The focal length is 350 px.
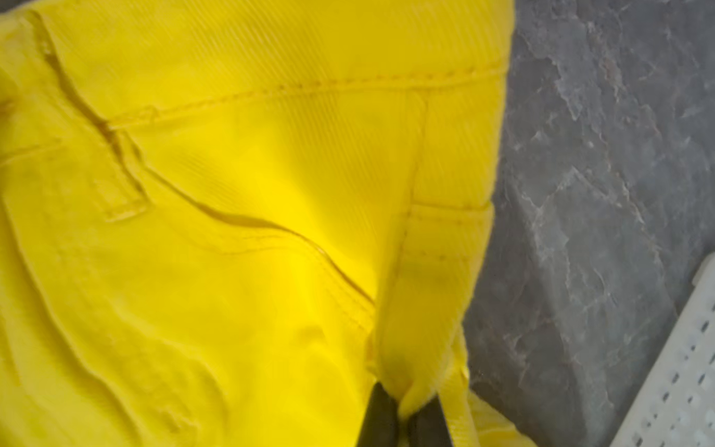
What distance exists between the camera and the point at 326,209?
116mm

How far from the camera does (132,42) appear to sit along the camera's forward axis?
11.0 centimetres

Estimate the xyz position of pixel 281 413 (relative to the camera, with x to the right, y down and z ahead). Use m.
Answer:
(-0.031, 0.074, 0.154)

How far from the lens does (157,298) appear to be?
13.4cm

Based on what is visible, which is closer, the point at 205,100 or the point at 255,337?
the point at 205,100

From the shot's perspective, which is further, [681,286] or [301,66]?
[681,286]

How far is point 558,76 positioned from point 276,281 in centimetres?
14.2

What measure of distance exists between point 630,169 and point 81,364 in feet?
0.79

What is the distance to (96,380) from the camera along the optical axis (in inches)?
5.49

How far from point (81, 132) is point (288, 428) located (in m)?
0.13

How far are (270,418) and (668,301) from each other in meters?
0.22

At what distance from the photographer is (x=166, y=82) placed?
112mm

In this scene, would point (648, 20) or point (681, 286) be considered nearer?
point (648, 20)

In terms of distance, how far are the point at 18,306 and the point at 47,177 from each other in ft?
0.14

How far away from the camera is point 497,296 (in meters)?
0.17

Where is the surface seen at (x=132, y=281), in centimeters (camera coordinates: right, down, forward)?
(-7.8, 1.9, 13.2)

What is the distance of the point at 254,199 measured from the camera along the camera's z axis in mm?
122

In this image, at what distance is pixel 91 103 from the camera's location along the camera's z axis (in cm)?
11.5

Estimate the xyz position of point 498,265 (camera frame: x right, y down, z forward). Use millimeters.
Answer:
(71, 19, 170)

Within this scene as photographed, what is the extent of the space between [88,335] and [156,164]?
64mm

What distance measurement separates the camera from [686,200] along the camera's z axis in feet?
0.54

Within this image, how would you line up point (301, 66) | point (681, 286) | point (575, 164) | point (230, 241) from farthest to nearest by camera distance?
point (681, 286) > point (575, 164) > point (230, 241) > point (301, 66)

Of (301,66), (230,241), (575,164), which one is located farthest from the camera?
(575,164)
